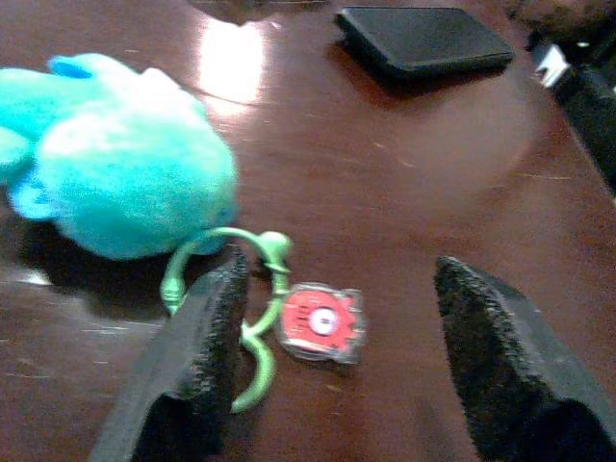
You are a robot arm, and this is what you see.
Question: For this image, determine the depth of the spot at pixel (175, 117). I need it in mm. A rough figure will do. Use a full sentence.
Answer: In this image, the depth of the spot at pixel (175, 117) is roughly 128 mm.

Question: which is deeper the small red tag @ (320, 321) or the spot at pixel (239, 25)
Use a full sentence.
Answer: In terms of distance to the camera, between the small red tag @ (320, 321) and the spot at pixel (239, 25) the larger belongs to the spot at pixel (239, 25).

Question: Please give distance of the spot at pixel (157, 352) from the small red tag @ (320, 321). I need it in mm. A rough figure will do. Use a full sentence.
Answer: A straight line from the spot at pixel (157, 352) to the small red tag @ (320, 321) would be 71 mm long.

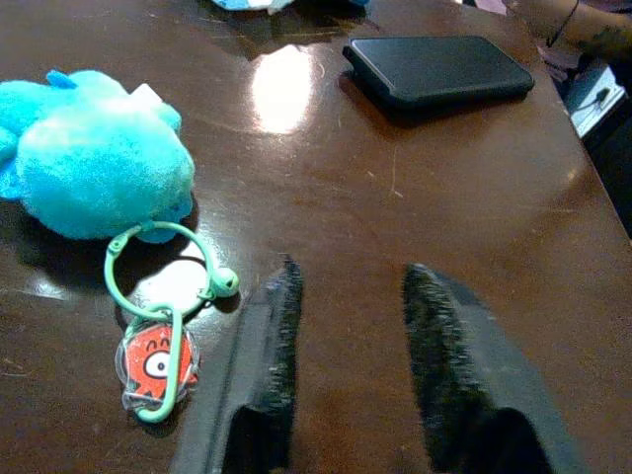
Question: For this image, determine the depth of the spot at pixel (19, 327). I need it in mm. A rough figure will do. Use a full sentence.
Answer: In this image, the depth of the spot at pixel (19, 327) is roughly 141 mm.

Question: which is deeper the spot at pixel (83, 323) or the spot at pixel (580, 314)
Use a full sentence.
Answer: In terms of distance to the camera, between the spot at pixel (83, 323) and the spot at pixel (580, 314) the larger belongs to the spot at pixel (580, 314).

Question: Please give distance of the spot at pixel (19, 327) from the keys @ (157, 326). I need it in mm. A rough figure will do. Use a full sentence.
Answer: A straight line from the spot at pixel (19, 327) to the keys @ (157, 326) would be 47 mm long.

